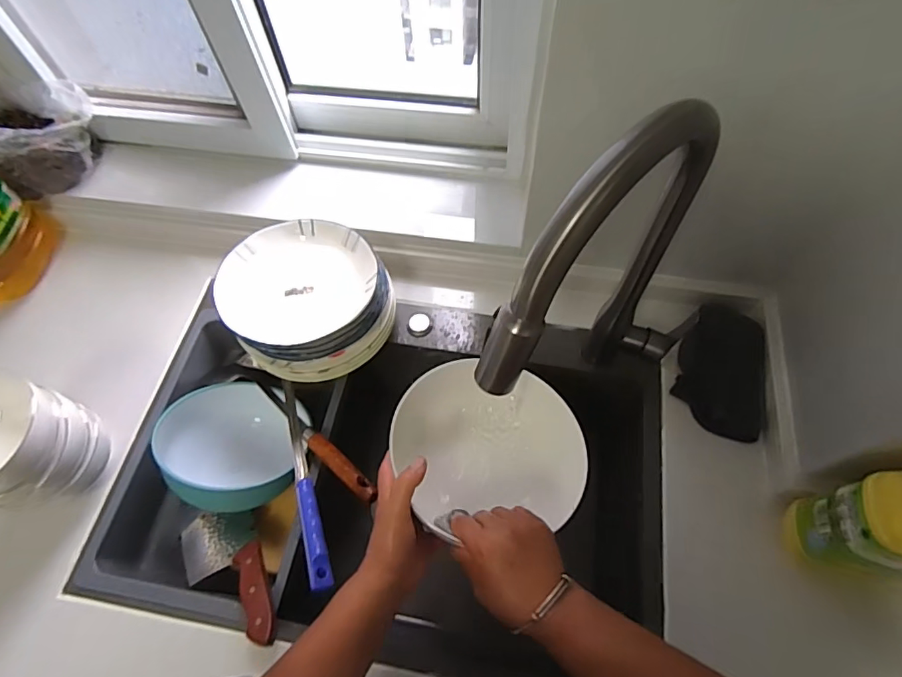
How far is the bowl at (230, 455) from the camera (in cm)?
64.2
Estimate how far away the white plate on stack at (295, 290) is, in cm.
64.2
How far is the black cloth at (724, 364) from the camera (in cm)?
65.5
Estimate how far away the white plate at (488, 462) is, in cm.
57.7
